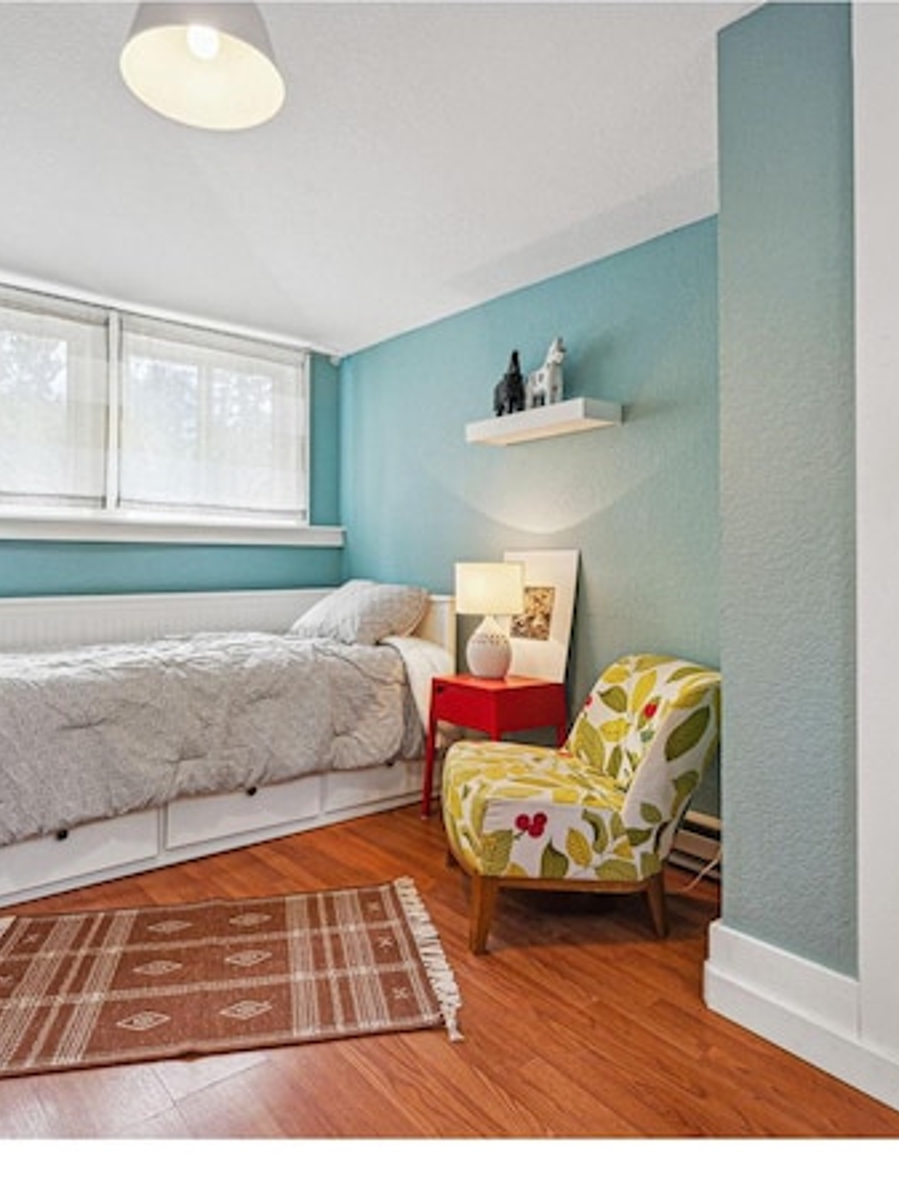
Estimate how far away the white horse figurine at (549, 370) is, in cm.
317.6
